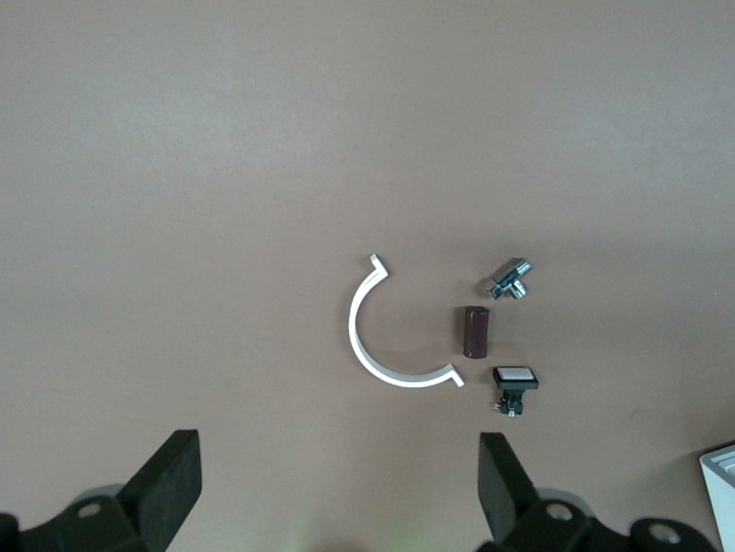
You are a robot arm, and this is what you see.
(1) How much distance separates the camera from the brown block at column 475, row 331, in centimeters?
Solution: 58.2
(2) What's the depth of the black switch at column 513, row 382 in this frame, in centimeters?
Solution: 58.8
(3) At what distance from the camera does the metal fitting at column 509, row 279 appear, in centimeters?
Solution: 57.5
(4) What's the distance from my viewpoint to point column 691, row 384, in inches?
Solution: 24.5
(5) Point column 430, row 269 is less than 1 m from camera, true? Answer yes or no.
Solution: Yes
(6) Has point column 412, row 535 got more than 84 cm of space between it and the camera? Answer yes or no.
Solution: No
